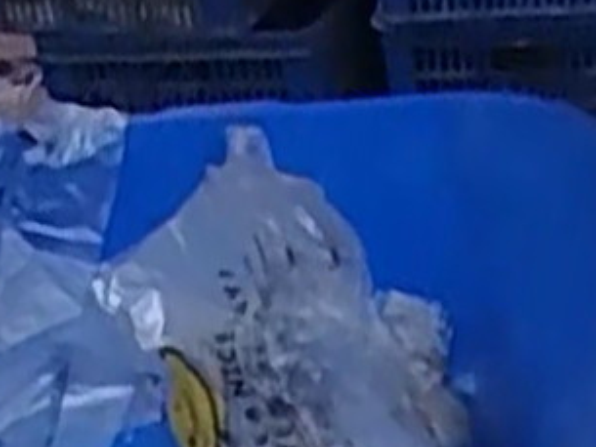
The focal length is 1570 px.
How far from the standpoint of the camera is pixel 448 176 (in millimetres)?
988

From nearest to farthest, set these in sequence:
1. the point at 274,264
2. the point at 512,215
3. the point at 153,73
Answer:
the point at 274,264, the point at 512,215, the point at 153,73

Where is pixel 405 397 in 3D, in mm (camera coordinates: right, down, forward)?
(58, 94, 845)

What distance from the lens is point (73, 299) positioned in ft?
3.24

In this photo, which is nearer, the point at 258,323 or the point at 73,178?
the point at 258,323

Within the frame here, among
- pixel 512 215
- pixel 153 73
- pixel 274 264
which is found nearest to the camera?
pixel 274 264

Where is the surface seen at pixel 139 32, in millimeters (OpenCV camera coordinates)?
(-201, -243, 2014)

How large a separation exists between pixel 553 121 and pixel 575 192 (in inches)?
1.67

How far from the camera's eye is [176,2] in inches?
77.31

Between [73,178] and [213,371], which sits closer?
[213,371]

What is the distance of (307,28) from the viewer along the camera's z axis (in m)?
1.96

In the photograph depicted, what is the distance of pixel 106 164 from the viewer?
1.00 meters

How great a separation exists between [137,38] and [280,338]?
123.7cm

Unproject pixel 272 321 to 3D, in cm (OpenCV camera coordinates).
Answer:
(-1.4, 5.2, 83.6)

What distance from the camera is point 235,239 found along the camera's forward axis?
2.835ft

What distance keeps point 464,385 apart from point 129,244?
226mm

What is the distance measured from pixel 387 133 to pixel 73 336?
23.8 centimetres

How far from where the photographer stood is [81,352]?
1.00 metres

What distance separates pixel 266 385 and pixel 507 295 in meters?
0.21

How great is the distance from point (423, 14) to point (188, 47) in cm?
29.8

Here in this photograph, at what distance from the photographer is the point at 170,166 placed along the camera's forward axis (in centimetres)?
96.5

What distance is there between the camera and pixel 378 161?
3.372ft

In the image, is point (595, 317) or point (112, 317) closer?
point (595, 317)
